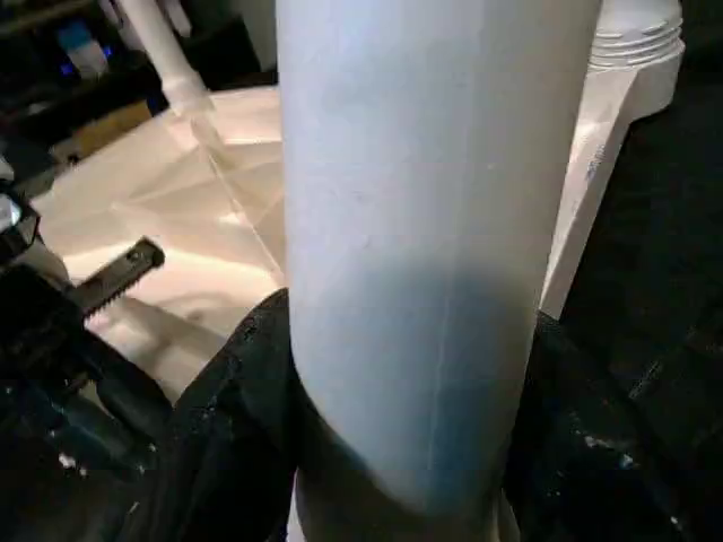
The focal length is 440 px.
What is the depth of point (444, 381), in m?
0.06
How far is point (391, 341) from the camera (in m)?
0.06
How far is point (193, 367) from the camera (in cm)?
27.3
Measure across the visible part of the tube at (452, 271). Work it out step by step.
Physical size ≈ 3.8 cm
Edge pixels: (288, 271), (543, 271)
Apparent size = 543 - 288 = 255 px
